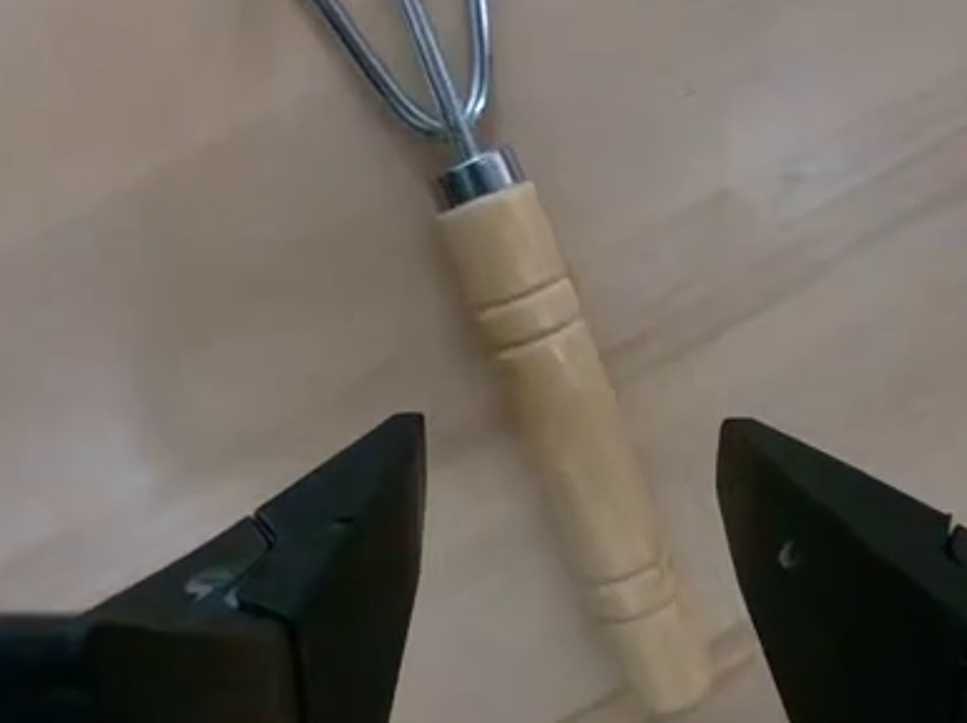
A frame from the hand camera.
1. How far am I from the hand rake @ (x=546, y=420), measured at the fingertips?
roughly 3.2 centimeters
